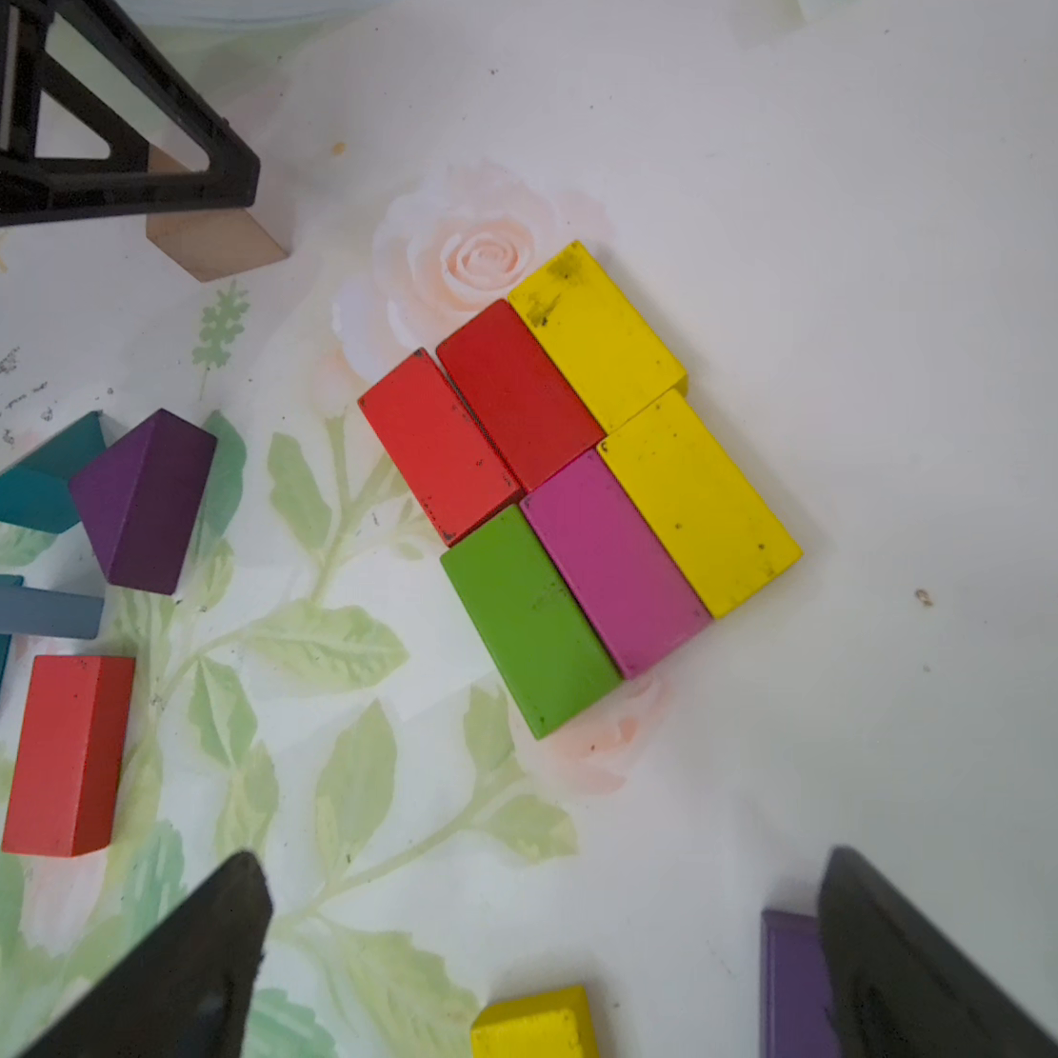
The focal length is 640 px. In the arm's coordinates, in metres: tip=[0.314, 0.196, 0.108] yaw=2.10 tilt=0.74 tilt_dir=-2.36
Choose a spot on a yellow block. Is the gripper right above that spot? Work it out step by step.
Yellow block: at (731, 548)
Spot straight below the gripper: (621, 784)
Error right in the image ≈ 0.035 m
Error up in the image ≈ 0.062 m
Image right, in the arm's axes = (cos(yaw), sin(yaw)) = (cos(2.10), sin(2.10)) = (-0.505, 0.863)
Image up, in the arm's axes = (-sin(yaw), cos(yaw)) = (-0.863, -0.505)
Move = error right × image right + error up × image up = 0.035 × (-0.505, 0.863) + 0.062 × (-0.863, -0.505) = (-0.071, -0.001) m
Goal = tip + move = (0.314, 0.196) + (-0.071, -0.001) = (0.243, 0.195) m
Distance to move = √((-0.071)² + (-0.001)²) = 0.071 m
Lined up (within 0.02 m)? 0.071 ≥ 0.02, so no
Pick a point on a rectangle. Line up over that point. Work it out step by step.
Rectangle: at (541, 643)
Spot straight below the gripper: (621, 784)
Error right in the image ≈ -0.020 m
Error up in the image ≈ 0.037 m
Image right, in the arm's axes = (cos(yaw), sin(yaw)) = (cos(2.10), sin(2.10)) = (-0.505, 0.863)
Image up, in the arm's axes = (-sin(yaw), cos(yaw)) = (-0.863, -0.505)
Move = error right × image right + error up × image up = -0.020 × (-0.505, 0.863) + 0.037 × (-0.863, -0.505) = (-0.022, -0.036) m
Goal = tip + move = (0.314, 0.196) + (-0.022, -0.036) = (0.292, 0.160) m
Distance to move = √((-0.022)² + (-0.036)²) = 0.042 m
Lined up before the move (within 0.02 m)? 0.042 ≥ 0.02, so no
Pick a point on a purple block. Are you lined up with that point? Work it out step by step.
Purple block: at (643, 608)
Spot straight below the gripper: (621, 784)
Error right in the image ≈ 0.010 m
Error up in the image ≈ 0.046 m
Image right, in the arm's axes = (cos(yaw), sin(yaw)) = (cos(2.10), sin(2.10)) = (-0.505, 0.863)
Image up, in the arm's axes = (-sin(yaw), cos(yaw)) = (-0.863, -0.505)
Move = error right × image right + error up × image up = 0.010 × (-0.505, 0.863) + 0.046 × (-0.863, -0.505) = (-0.045, -0.015) m
Goal = tip + move = (0.314, 0.196) + (-0.045, -0.015) = (0.269, 0.181) m
Distance to move = √((-0.045)² + (-0.015)²) = 0.047 m
Lined up (within 0.02 m)? 0.047 ≥ 0.02, so no
